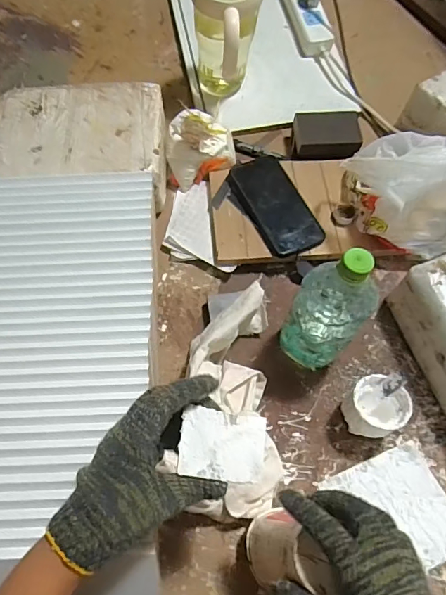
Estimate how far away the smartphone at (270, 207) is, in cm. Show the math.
Edges: (245, 162), (304, 252)
Actual span parallel to the image plane ≈ 16.0 cm
Apparent span = √((304 − 245)² + (252 − 162)²) = 108 px
Focal length ≈ 440 px
Depth = focal length × actual span ÷ apparent span = 440 × 16.0 ÷ 108 = 65.2 cm
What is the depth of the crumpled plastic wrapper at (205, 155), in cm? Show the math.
Edges: (185, 109), (185, 192)
Actual span parallel to the image plane ≈ 13.1 cm
Apparent span = 192 − 109 = 83 px
Depth = focal length × actual span ÷ apparent span = 440 × 13.1 ÷ 83 = 69.4 cm
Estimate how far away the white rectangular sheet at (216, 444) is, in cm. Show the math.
Edges: (180, 438), (265, 452)
Actual span parallel to the image plane ≈ 7.1 cm
Apparent span = √((265 − 180)² + (452 − 438)²) = 86 px
Depth = focal length × actual span ÷ apparent span = 440 × 7.1 ÷ 86 = 36.3 cm
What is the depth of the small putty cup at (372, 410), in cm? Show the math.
Edges: (340, 406), (413, 406)
Actual span parallel to the image plane ≈ 8.7 cm
Apparent span = 413 − 340 = 73 px
Depth = focal length × actual span ÷ apparent span = 440 × 8.7 ÷ 73 = 52.4 cm
